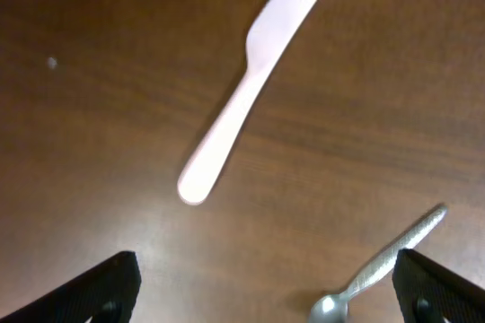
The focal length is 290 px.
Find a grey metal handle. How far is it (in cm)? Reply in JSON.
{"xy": [380, 266], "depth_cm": 19.2}
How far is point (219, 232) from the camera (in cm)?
20.7
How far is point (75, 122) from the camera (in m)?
0.205
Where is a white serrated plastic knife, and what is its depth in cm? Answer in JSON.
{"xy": [284, 13], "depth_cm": 16.3}
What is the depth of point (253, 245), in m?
0.204
